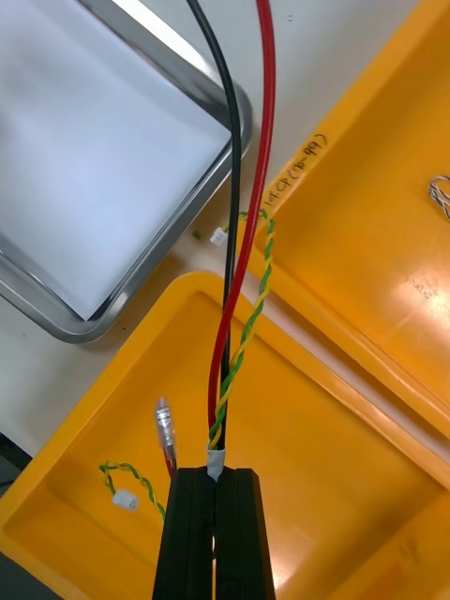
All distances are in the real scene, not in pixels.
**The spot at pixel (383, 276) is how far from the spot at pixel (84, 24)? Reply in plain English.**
Around 33.2 centimeters, point to point.

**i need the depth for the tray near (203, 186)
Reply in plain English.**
Looks like 29.5 centimeters.

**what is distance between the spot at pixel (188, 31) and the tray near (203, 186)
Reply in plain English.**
I'd say 13.5 centimeters.

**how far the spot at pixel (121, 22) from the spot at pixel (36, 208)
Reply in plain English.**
~17.0 centimeters

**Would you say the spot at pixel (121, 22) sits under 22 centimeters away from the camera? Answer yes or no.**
No.

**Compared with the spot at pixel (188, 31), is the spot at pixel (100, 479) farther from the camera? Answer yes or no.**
Yes.

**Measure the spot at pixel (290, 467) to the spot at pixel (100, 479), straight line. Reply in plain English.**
Somewhere around 19.1 centimeters.

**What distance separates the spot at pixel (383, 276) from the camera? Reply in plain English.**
Approximately 32.5 centimeters.

